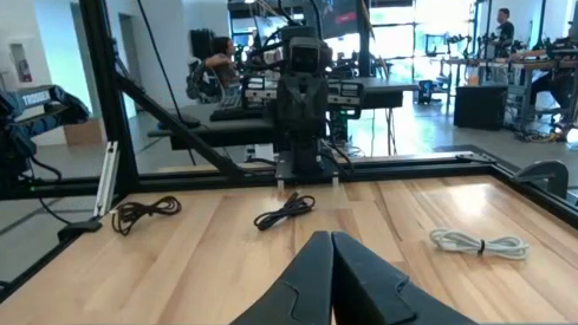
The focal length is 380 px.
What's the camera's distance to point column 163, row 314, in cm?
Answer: ~38.8 cm
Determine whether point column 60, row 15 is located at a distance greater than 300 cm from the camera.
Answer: yes
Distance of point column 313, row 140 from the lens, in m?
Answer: ~0.745 m
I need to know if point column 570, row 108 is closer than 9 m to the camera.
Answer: yes
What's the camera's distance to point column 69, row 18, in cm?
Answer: ~467.7 cm
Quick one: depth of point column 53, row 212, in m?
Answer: ~0.738 m
